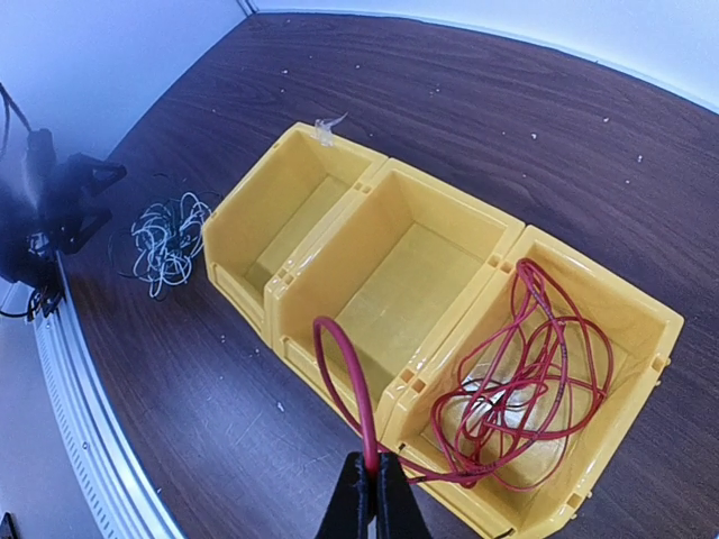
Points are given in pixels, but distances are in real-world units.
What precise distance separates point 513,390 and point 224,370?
0.268 m

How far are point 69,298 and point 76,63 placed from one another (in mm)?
511

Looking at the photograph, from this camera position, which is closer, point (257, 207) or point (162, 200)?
point (257, 207)

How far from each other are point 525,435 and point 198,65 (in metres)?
0.897

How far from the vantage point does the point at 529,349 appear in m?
0.260

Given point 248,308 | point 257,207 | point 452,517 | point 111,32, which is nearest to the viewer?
point 452,517

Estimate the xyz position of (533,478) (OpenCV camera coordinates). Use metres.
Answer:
(0.119, 0.151, 0.224)

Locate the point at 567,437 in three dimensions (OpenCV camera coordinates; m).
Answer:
(0.145, 0.121, 0.227)

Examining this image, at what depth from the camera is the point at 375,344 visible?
1.019 ft

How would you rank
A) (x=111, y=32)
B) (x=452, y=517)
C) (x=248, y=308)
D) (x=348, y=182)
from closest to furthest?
(x=452, y=517) < (x=248, y=308) < (x=348, y=182) < (x=111, y=32)

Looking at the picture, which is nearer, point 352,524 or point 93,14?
point 352,524

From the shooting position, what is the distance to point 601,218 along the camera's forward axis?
289 millimetres

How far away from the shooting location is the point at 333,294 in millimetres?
313

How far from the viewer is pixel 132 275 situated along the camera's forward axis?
471 millimetres

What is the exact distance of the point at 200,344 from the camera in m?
0.376

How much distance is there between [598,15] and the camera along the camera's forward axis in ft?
1.071

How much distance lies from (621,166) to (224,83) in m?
0.652

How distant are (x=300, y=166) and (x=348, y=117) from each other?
123mm

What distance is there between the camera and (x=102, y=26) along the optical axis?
578 mm

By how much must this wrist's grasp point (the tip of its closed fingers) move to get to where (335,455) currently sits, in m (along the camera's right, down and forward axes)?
(-0.026, 0.097, 0.190)

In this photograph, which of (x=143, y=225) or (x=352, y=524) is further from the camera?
(x=143, y=225)

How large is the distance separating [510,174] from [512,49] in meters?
0.214

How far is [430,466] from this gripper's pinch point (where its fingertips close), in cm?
14.9

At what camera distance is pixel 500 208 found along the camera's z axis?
0.328 meters

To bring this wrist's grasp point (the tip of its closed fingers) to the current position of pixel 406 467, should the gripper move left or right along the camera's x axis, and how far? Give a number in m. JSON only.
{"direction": "right", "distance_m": 0.025}

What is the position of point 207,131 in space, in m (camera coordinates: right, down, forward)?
(-0.256, -0.220, 0.558)

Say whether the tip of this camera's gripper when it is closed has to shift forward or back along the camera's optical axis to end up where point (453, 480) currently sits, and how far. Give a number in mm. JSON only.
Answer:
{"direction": "forward", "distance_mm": 115}
